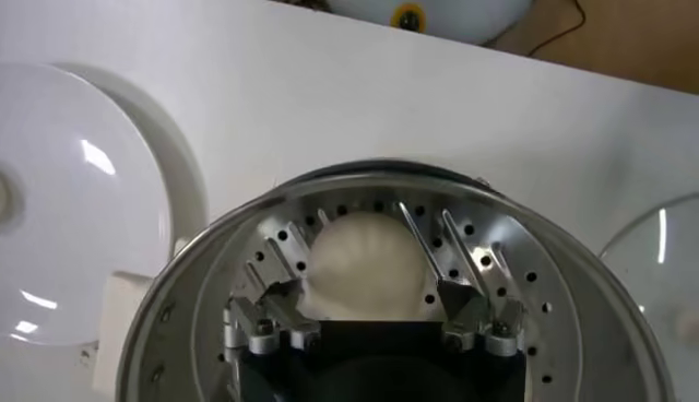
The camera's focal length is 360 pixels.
Input: Estimate the camera's range to the baozi located at <366, 262>. Reply in plain English.
Output: The baozi located at <366, 262> sits about 0.225 m away.
Input: Estimate the camera's range to pixel <70, 184>. Reply in plain English.
Output: Pixel <70, 184> sits about 0.407 m away.
Input: Estimate the camera's range to pixel <111, 354>. Reply in plain English.
Output: Pixel <111, 354> sits about 0.217 m away.
Input: Estimate the camera's range to pixel <347, 223>. Reply in plain English.
Output: Pixel <347, 223> sits about 0.234 m away.
Input: Estimate the camera's range to pixel <308, 185>. Reply in plain English.
Output: Pixel <308, 185> sits about 0.177 m away.
